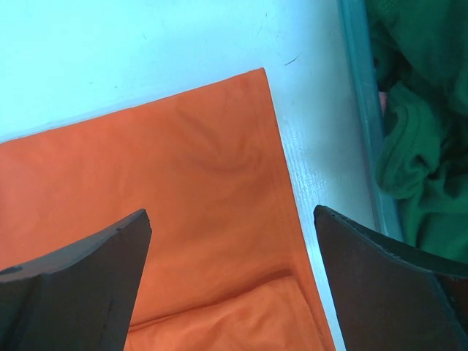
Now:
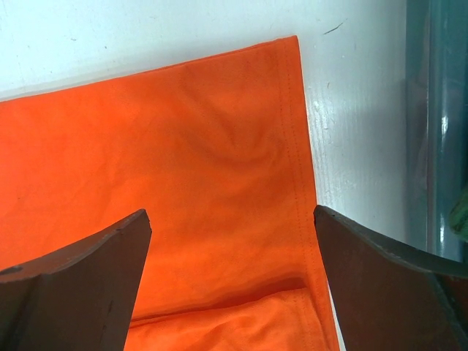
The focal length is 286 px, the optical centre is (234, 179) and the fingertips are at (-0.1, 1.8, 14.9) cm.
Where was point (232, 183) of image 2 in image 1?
[222, 188]
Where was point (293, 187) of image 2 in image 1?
[273, 187]
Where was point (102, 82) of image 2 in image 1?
[113, 113]
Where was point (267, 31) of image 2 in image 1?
[240, 66]
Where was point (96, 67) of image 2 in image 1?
[109, 103]
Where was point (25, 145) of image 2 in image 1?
[50, 169]
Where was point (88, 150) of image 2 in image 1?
[101, 169]
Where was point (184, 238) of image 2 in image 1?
[184, 239]
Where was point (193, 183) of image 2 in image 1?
[189, 190]
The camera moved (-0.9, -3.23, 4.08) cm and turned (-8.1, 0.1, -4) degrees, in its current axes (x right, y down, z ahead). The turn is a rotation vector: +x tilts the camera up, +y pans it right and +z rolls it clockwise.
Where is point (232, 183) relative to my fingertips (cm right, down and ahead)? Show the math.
Same point in image 1: (222, 188)
Lens distortion: small
With the camera's turn undone = (222, 188) rotated by (8.1, -0.1, 4) degrees = (222, 147)
Disparity in y = 147 - 183 = -36 px
Pixels from centre = 147 - 179 = -32 px
Depth = (focal length × move down - pixels from centre × move ahead) / disparity = (286 × (-3.23) - (-32) × 4.08) / (-36) = (-923.78 - (-130.56)) / (-36) = -793.22 / (-36) = 22.0 cm
Right of the camera = (x - centre x) × depth / focal length = (232 - 234) × 22.0 / 286 = -0.2 cm
Down from the camera = (y - centre y) × depth / focal length = (183 - 179) × 22.0 / 286 = 0.3 cm
From the fingertips = (right, down, depth) - fingertips = (-0.2, 0.3, 22.0) - (-0.1, 1.8, 14.9) = (-0.1, -1.5, 7.1) cm
Would the fingertips close on that exact spot? no
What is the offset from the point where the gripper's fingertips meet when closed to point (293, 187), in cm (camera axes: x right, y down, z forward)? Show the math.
Same point in image 1: (273, 187)
Lens distortion: small
With the camera's turn undone = (273, 187) rotated by (8.1, -0.1, 4) degrees = (273, 149)
Disparity in y = 149 - 187 = -38 px
Pixels from centre = 149 - 179 = -30 px
Depth = (focal length × move down - pixels from centre × move ahead) / disparity = (286 × (-3.23) - (-30) × 4.08) / (-38) = (-923.78 - (-122.4)) / (-38) = -801.38 / (-38) = 21.1 cm
Right of the camera = (x - centre x) × depth / focal length = (293 - 234) × 21.1 / 286 = 4.4 cm
Down from the camera = (y - centre y) × depth / focal length = (187 - 179) × 21.1 / 286 = 0.6 cm
From the fingertips = (right, down, depth) - fingertips = (4.4, 0.6, 21.1) - (-0.1, 1.8, 14.9) = (4.5, -1.2, 6.2) cm
Would the fingertips close on that exact spot? no
